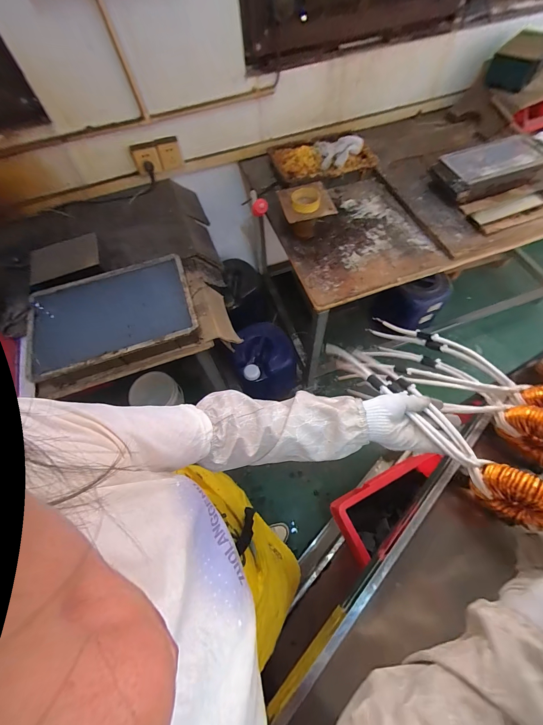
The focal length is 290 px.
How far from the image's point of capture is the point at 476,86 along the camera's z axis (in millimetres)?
1215

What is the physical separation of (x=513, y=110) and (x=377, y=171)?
0.63m

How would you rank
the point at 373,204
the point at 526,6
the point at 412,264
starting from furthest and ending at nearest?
the point at 526,6 → the point at 373,204 → the point at 412,264

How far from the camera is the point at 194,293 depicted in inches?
36.31

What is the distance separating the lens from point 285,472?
1.35 metres

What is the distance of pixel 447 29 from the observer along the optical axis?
1144 millimetres

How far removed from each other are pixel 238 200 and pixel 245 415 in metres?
1.20

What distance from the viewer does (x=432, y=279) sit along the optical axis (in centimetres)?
135.5

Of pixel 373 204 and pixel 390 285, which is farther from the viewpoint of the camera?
pixel 373 204

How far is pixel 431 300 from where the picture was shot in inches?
55.00

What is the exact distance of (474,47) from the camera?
1.21 meters

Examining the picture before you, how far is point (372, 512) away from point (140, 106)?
1.42 m

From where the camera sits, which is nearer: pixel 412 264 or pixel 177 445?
pixel 177 445

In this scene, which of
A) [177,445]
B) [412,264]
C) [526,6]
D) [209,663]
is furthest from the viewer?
[526,6]

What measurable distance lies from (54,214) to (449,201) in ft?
4.75

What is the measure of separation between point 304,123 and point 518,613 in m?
1.52

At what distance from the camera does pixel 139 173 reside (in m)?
1.11

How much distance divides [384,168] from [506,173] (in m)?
0.39

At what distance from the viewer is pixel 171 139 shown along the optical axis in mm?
1062

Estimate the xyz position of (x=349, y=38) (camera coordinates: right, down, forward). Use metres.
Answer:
(0.285, -1.185, 1.064)

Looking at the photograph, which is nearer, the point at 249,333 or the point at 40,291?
the point at 40,291

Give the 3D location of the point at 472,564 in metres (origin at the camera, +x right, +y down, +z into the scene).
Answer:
(0.347, 0.349, 0.503)

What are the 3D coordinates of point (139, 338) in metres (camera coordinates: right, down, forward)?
(-0.345, -0.064, 0.760)
